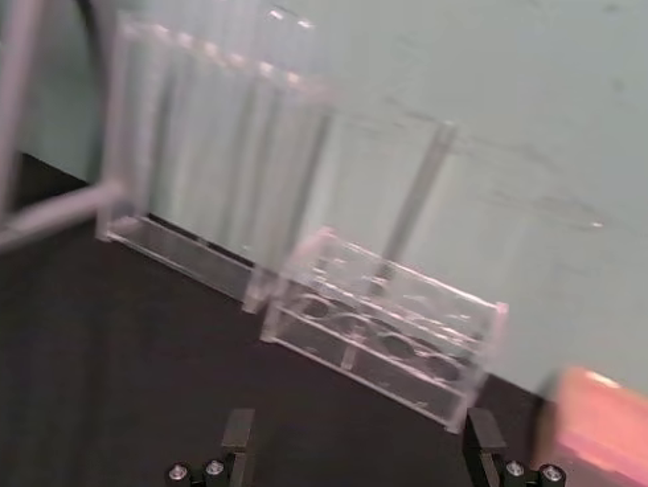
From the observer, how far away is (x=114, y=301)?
38.9 centimetres

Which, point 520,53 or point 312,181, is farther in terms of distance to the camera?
point 312,181

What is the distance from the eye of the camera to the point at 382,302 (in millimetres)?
443

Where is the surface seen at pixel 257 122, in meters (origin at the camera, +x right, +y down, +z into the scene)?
(-0.057, -0.103, 0.450)

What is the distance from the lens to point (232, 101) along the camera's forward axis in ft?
1.48

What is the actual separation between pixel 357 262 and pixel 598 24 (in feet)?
0.80

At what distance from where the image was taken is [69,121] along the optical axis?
0.54m

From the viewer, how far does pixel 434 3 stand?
1.202 ft

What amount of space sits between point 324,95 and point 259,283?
16.0 cm

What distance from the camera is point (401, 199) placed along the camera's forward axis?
42.2 centimetres

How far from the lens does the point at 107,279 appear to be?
16.16 inches

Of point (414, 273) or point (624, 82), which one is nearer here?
point (624, 82)

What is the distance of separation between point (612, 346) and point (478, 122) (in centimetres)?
19.9

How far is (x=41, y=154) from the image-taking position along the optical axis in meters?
0.57

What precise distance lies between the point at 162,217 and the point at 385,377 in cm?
27.9

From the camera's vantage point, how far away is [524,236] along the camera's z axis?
390 mm

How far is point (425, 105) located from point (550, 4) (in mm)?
104

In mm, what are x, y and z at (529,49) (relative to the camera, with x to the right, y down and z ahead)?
(139, -131, 351)

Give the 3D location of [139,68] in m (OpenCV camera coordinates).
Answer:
(-0.156, -0.148, 0.447)

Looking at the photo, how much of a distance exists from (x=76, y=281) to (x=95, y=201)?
11.4 centimetres

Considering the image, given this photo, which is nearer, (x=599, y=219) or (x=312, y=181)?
(x=599, y=219)
